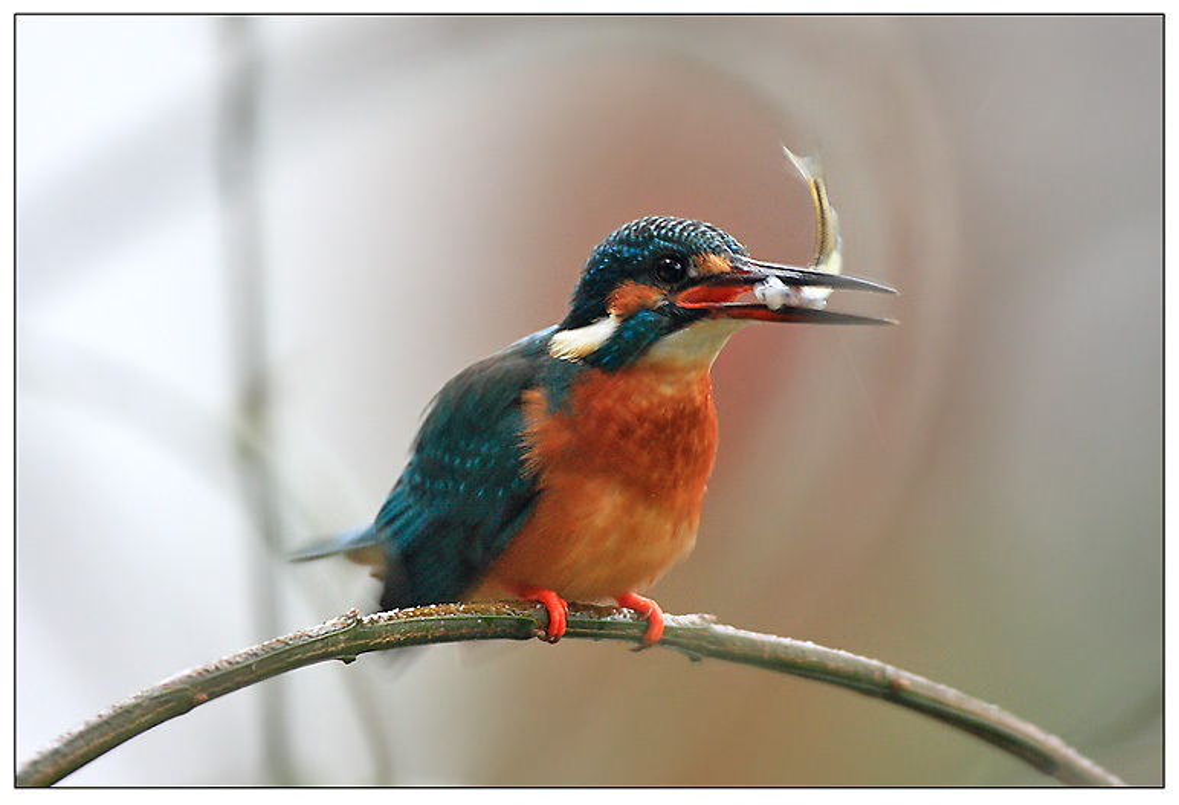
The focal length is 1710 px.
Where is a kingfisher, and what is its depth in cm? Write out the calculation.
Position in the image: (587, 431)
Opposite edges: (381, 605), (825, 197)
Apparent size = √((825 - 381)² + (605 - 197)²) = 603 px
Actual size ≈ 13.3 cm
Depth = focal length × actual size / apparent size = 1710 × 13.3 / 603 = 37.7 cm
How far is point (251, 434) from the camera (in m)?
0.384
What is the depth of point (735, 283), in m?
0.342
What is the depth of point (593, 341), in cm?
36.7
